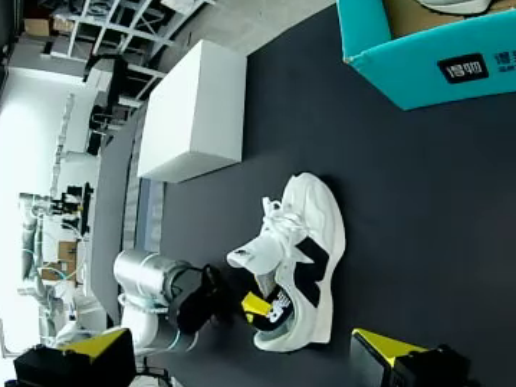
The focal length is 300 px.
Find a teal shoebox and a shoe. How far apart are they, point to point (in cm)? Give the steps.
Teal shoebox: pixel (440, 75), depth ≈ 26.9 cm
Shoe: pixel (293, 258), depth ≈ 43.8 cm
Difference across the image ≈ 27.6 cm
Depth difference = 43.8 − 26.9 = 16.9 cm
Distance = √(difference across the image² + depth difference²) = √(27.6² + 16.9²) = 32.4 cm
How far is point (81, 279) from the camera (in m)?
3.994
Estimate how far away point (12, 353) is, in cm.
159.2
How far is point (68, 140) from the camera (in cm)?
394.7
